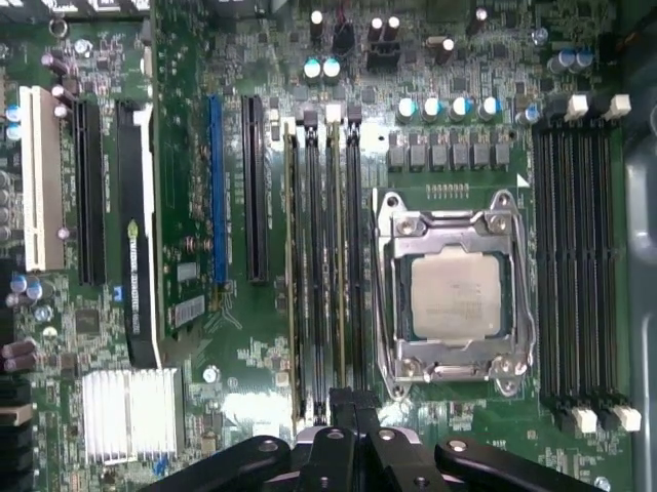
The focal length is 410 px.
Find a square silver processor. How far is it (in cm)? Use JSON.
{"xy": [455, 322], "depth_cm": 19.7}
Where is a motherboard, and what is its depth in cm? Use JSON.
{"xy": [274, 204], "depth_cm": 20.3}
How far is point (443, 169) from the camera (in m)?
0.20
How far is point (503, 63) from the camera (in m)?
0.20
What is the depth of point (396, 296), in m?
0.20
